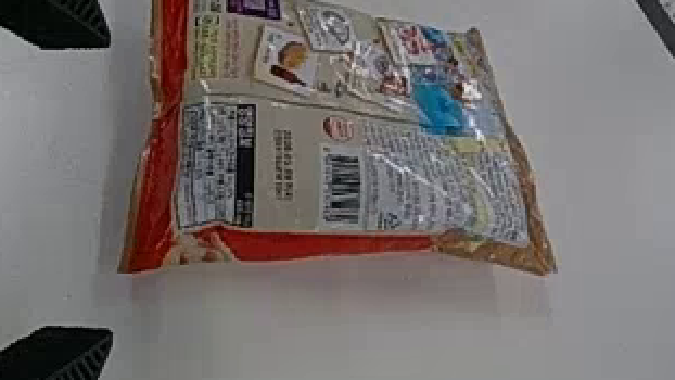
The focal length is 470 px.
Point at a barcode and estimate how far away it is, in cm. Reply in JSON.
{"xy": [341, 207], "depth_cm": 21.7}
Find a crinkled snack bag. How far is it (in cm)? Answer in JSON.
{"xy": [335, 148], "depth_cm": 22.3}
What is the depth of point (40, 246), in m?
0.21
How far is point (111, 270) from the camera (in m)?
0.22
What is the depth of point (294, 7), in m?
0.27
